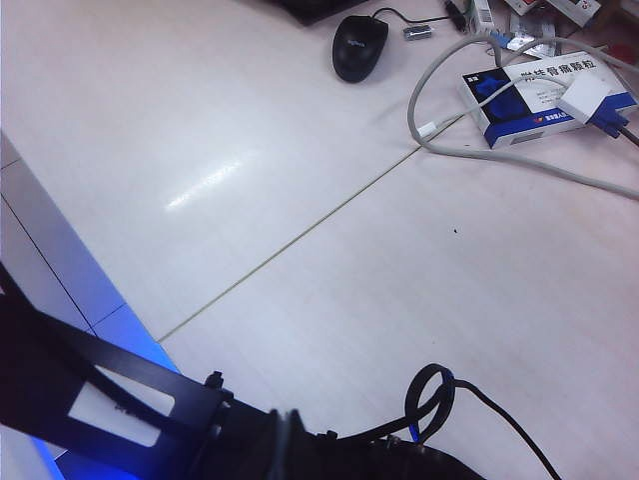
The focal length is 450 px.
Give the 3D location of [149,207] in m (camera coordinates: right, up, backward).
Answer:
(-0.181, 0.032, -0.469)

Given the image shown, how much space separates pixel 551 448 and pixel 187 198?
1.339 feet

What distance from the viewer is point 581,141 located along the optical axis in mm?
533

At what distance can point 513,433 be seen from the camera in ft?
1.256

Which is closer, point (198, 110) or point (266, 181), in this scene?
point (266, 181)

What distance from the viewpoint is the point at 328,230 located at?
0.465m

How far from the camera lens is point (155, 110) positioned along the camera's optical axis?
0.530m

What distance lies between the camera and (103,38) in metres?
0.580

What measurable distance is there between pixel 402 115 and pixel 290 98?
0.448 feet

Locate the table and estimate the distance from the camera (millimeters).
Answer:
[301,150], 511 millimeters

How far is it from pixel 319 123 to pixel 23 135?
1.078ft

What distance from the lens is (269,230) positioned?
0.462m

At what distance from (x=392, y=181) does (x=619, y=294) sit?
248mm

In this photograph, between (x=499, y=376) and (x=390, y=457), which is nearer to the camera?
(x=390, y=457)

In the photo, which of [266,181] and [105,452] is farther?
[266,181]

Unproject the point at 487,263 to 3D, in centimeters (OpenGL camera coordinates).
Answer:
(16.3, -2.5, -45.5)

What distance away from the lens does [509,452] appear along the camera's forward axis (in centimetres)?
37.6

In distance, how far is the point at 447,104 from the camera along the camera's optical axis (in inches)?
21.73
